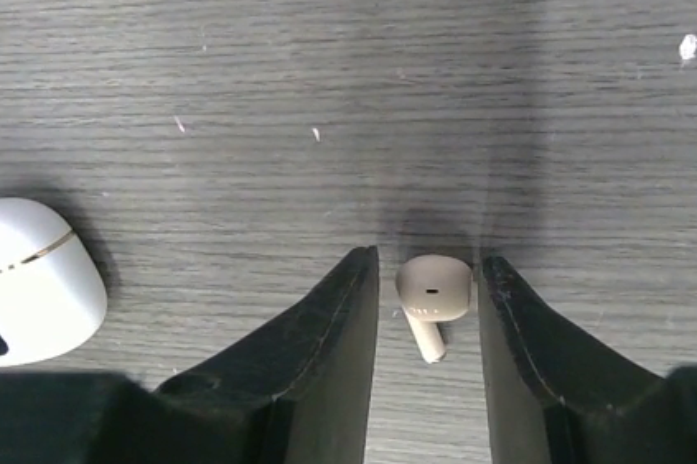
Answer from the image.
The distance between the camera and the cream charging case comes out to 15.7 cm.
The earbud is roughly 1.4 cm across.
The depth at the earbud is 14.4 cm.
Between the earbud near (432, 283) and the cream charging case near (4, 283), the distance is 10.6 cm.
